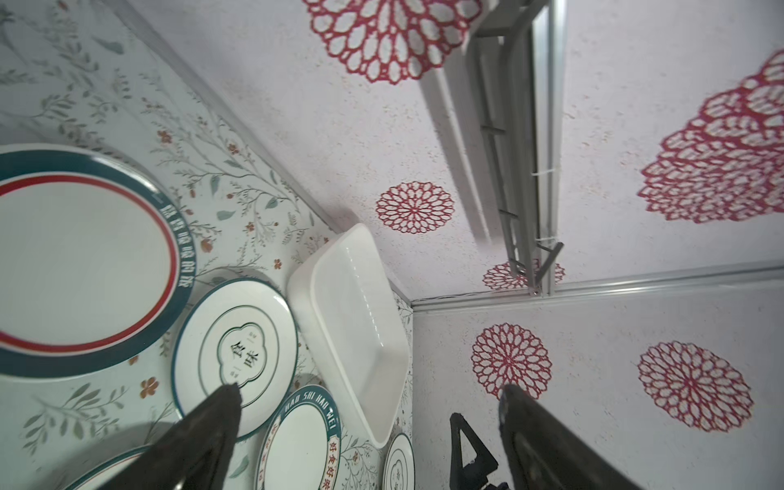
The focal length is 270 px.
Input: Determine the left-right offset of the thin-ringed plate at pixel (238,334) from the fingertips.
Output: left 173 millimeters
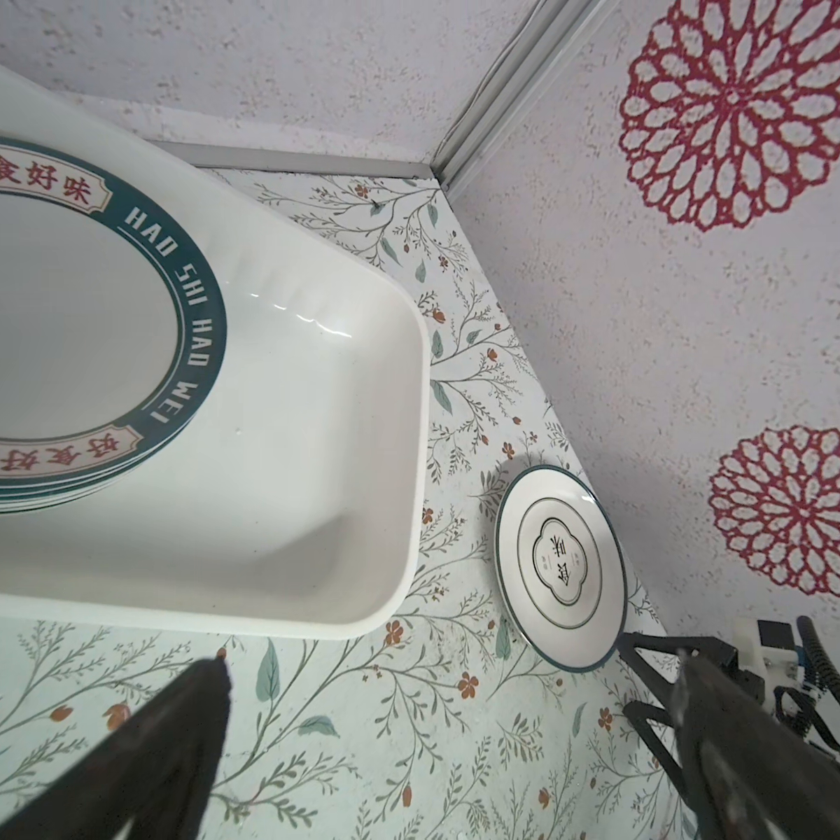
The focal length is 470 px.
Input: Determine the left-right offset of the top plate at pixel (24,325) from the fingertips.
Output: left 217 millimeters
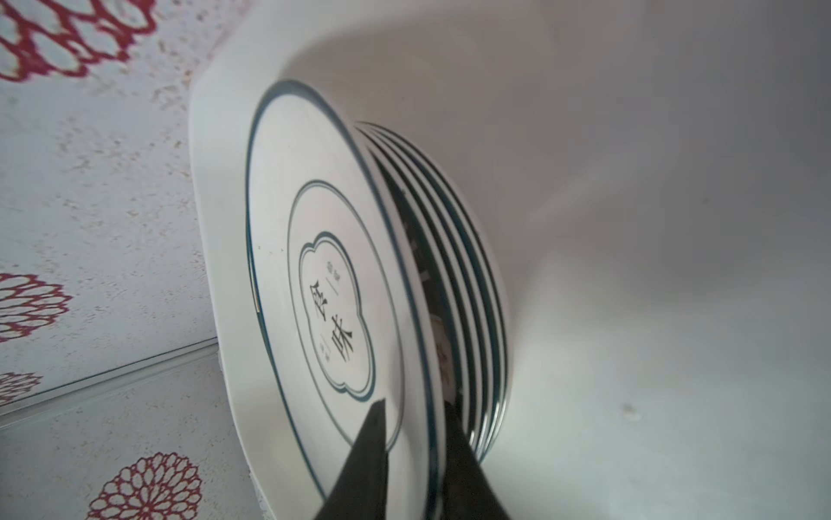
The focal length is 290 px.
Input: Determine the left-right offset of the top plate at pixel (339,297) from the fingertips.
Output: left 35 millimeters
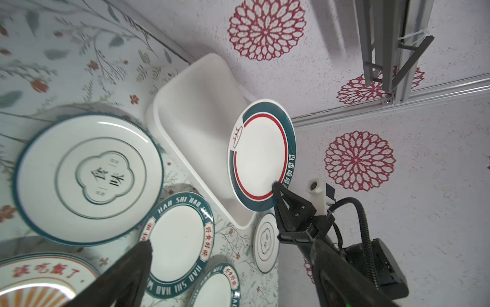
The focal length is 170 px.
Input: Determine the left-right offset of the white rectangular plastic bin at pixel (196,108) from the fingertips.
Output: left 85 millimeters
